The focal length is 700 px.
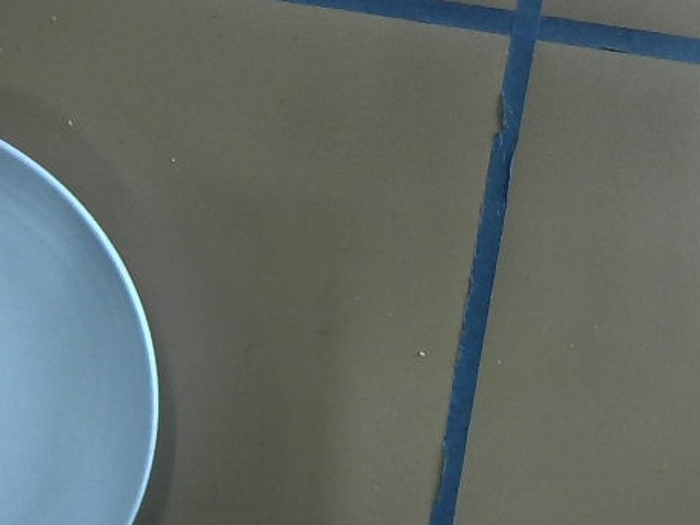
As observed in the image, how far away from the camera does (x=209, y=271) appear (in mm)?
302

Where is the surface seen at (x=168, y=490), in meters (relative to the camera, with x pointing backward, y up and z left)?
(-0.315, -0.098, 0.078)

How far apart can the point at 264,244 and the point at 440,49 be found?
0.109 metres

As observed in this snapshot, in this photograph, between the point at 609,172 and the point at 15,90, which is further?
the point at 15,90

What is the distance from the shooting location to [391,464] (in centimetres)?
30.4

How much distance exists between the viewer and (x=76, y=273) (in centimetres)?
29.5

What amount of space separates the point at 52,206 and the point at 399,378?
0.156 metres

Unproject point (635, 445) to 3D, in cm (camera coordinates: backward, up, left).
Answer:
(-29.3, -7.7, -12.0)

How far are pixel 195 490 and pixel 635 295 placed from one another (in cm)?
20.5

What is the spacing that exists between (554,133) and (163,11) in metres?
0.168

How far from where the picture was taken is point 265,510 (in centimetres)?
31.2

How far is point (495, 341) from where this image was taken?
294 millimetres

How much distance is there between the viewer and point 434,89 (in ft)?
0.933

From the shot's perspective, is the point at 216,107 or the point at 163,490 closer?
the point at 216,107

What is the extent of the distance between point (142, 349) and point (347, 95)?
13.0 centimetres

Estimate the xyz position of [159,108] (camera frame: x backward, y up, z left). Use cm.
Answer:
(-29.6, 6.4, 7.9)

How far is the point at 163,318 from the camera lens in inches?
12.08

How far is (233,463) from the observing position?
0.311 metres

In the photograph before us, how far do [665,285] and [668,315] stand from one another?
0.042ft

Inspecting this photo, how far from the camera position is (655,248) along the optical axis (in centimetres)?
28.3
